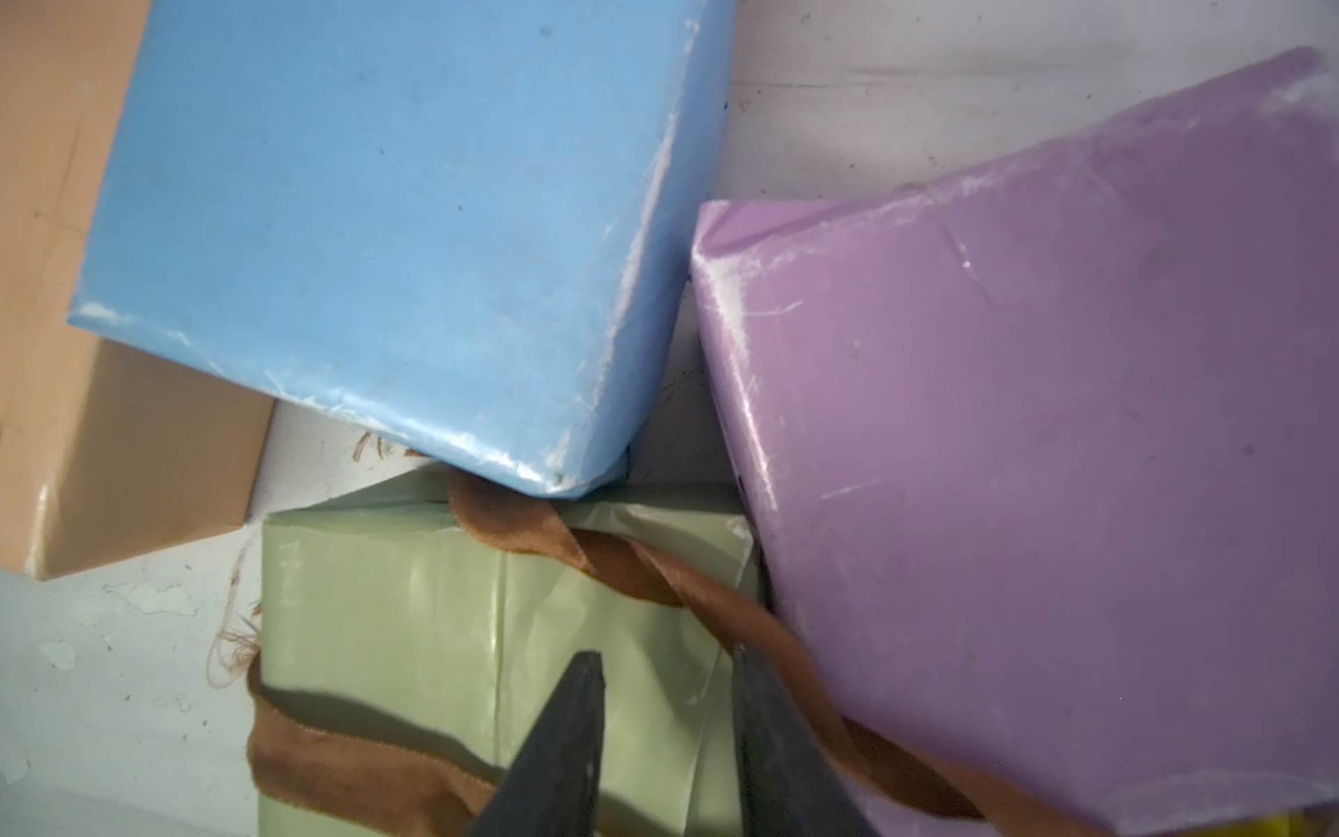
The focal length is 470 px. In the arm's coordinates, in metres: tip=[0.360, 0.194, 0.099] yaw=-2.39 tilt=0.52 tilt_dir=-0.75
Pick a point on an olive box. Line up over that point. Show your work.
Olive box: pixel (406, 601)
Spot straight below the gripper: (666, 647)
Gap right in the picture ≈ -0.065 m
Gap up in the picture ≈ 0.007 m
Picture right, in the arm's axes = (cos(yaw), sin(yaw)) = (cos(-2.39), sin(-2.39)) = (-0.731, -0.683)
Picture up, in the arm's axes = (-sin(yaw), cos(yaw)) = (0.683, -0.731)
Move = gap right * picture right + gap up * picture up = -0.065 * (-0.731, -0.683) + 0.007 * (0.683, -0.731) = (0.052, 0.039) m
Target = tip + move = (0.360, 0.194) + (0.052, 0.039) = (0.412, 0.233) m
Distance to move = sqrt(0.052^2 + 0.039^2) = 0.065 m
Already lined up (within 0.02 m)? 0.065 >= 0.02, so no
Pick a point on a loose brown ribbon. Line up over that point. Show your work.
Loose brown ribbon: pixel (639, 561)
Spot straight below the gripper: (666, 647)
Gap right in the picture ≈ -0.006 m
Gap up in the picture ≈ 0.018 m
Picture right, in the arm's axes = (cos(yaw), sin(yaw)) = (cos(-2.39), sin(-2.39)) = (-0.731, -0.683)
Picture up, in the arm's axes = (-sin(yaw), cos(yaw)) = (0.683, -0.731)
Move = gap right * picture right + gap up * picture up = -0.006 * (-0.731, -0.683) + 0.018 * (0.683, -0.731) = (0.017, -0.009) m
Target = tip + move = (0.360, 0.194) + (0.017, -0.009) = (0.377, 0.185) m
Distance to move = sqrt(0.017^2 + (-0.009)^2) = 0.019 m
Already lined up (within 0.02 m)? 0.019 < 0.02, so yes
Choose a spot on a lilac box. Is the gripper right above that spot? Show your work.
Lilac box: pixel (1050, 434)
Spot straight below the gripper: (666, 647)
Gap right in the picture ≈ 0.076 m
Gap up in the picture ≈ 0.046 m
Picture right, in the arm's axes = (cos(yaw), sin(yaw)) = (cos(-2.39), sin(-2.39)) = (-0.731, -0.683)
Picture up, in the arm's axes = (-sin(yaw), cos(yaw)) = (0.683, -0.731)
Move = gap right * picture right + gap up * picture up = 0.076 * (-0.731, -0.683) + 0.046 * (0.683, -0.731) = (-0.024, -0.086) m
Target = tip + move = (0.360, 0.194) + (-0.024, -0.086) = (0.336, 0.108) m
Distance to move = sqrt((-0.024)^2 + (-0.086)^2) = 0.089 m
Lined up (within 0.02 m)? 0.089 >= 0.02, so no
